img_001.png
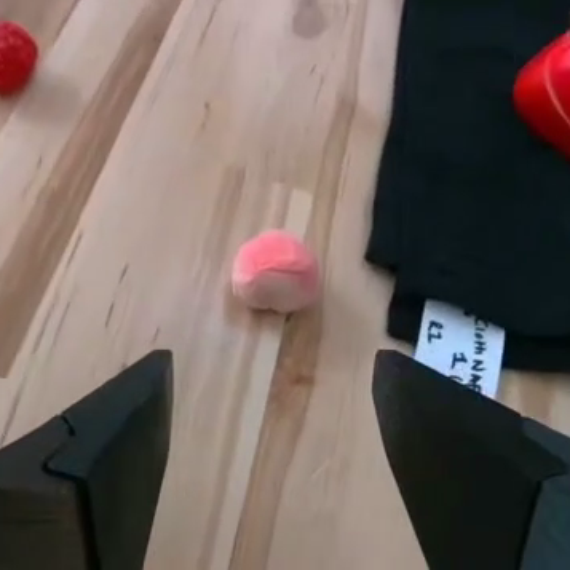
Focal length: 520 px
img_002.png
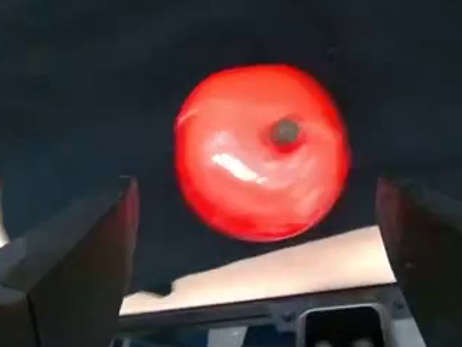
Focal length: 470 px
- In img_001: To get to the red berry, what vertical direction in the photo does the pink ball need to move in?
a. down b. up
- b
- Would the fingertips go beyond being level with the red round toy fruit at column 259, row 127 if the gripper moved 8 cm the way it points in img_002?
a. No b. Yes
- b
